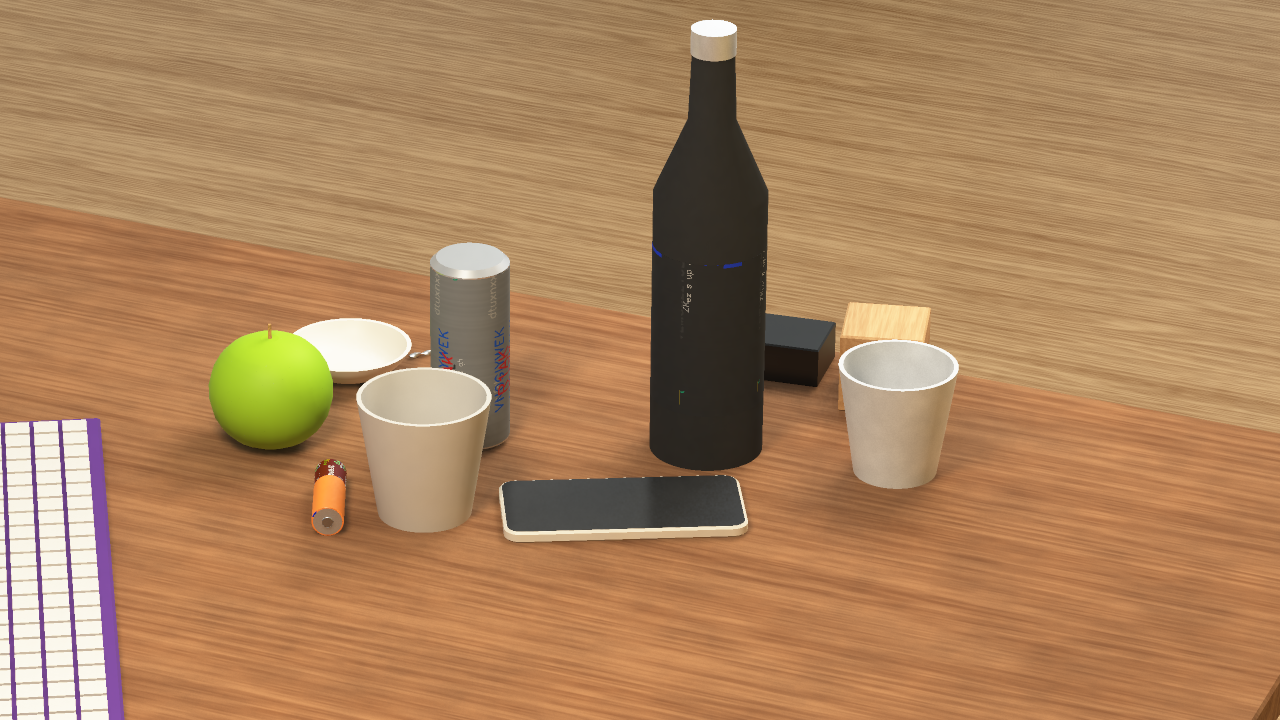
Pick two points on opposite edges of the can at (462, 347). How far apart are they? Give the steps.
True span: about 5.2 cm
Edges: (430, 347), (509, 347)
Apparent span = 509 - 430 = 79 px
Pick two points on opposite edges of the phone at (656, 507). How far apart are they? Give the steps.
True span: about 15.8 cm
Edges: (501, 512), (743, 505)
Apparent span = sqrt((743 - 501)^2 + (512 - 505)^2) = 242 px
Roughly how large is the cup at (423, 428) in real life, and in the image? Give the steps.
True span: about 11.1 cm
Edges: (423, 368), (423, 532)
Apparent span = 532 - 368 = 164 px
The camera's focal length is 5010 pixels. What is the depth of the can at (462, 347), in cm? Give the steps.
Depth = focal length * true span / apparent span = 5010 * 5.2 / 79 = 329.8 cm
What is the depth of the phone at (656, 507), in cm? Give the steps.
Depth = focal length * true span / apparent span = 5010 * 15.8 / 242 = 327.1 cm
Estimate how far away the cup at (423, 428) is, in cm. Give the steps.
Depth = focal length * true span / apparent span = 5010 * 11.1 / 164 = 339.1 cm
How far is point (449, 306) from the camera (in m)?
3.307
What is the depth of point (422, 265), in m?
5.379
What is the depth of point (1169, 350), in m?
5.208
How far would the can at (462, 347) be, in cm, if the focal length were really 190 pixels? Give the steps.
Depth = focal length * true span / apparent span = 190 * 5.2 / 79 = 12.5 cm
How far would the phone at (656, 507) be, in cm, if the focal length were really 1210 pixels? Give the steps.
Depth = focal length * true span / apparent span = 1210 * 15.8 / 242 = 79.0 cm
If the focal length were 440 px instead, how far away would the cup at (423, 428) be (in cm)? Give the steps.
Depth = focal length * true span / apparent span = 440 * 11.1 / 164 = 29.8 cm
